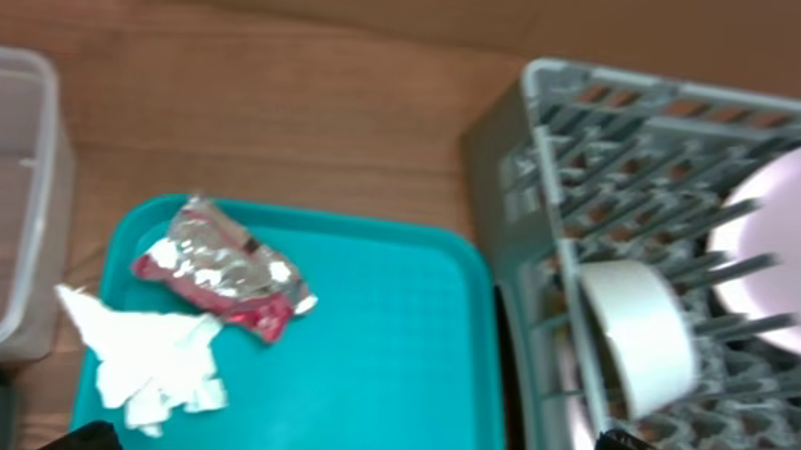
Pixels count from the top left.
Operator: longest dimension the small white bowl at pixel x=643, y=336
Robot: 9.7 cm
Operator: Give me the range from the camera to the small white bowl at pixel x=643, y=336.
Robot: 30.6 cm
